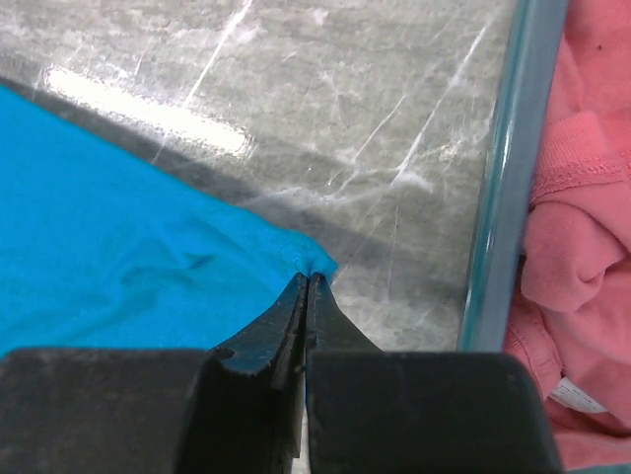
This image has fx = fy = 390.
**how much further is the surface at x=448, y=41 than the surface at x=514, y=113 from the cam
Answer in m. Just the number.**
0.076

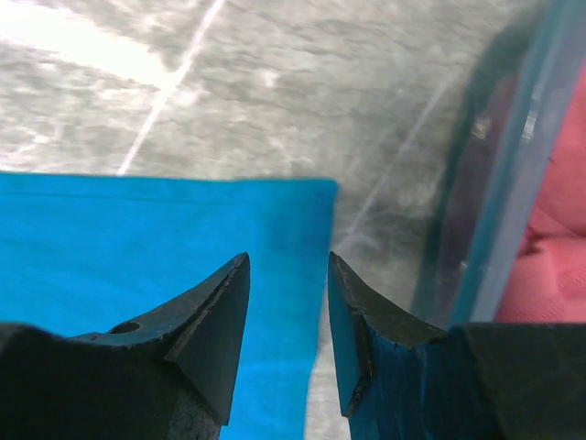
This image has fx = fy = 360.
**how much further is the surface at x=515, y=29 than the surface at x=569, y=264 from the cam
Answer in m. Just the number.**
0.042

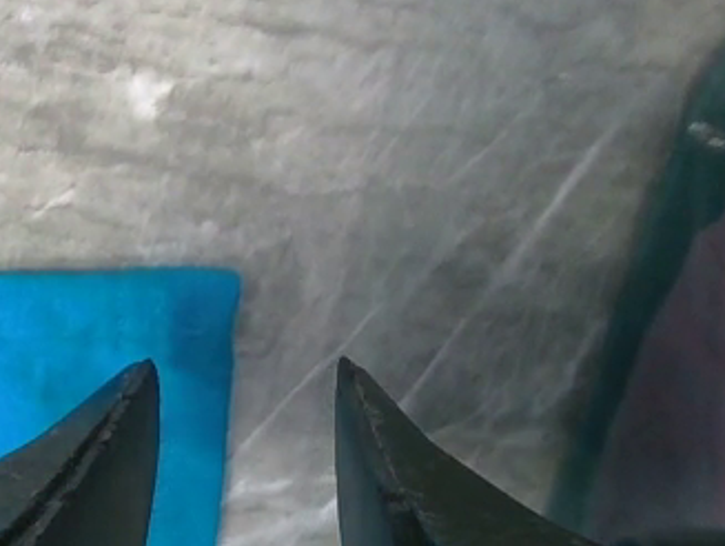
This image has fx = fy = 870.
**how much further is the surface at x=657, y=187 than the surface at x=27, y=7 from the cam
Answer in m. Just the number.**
0.043

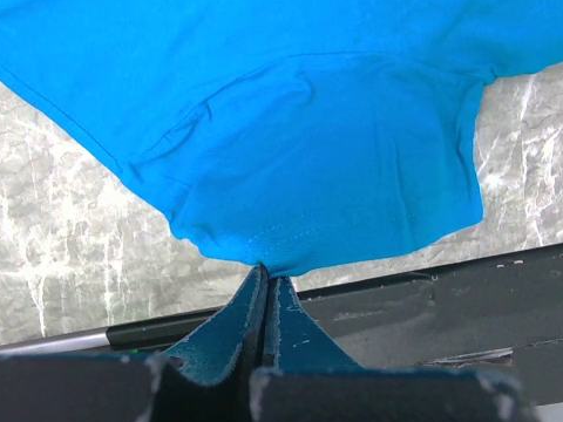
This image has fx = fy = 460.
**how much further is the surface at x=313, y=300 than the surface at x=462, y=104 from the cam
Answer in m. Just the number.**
0.057

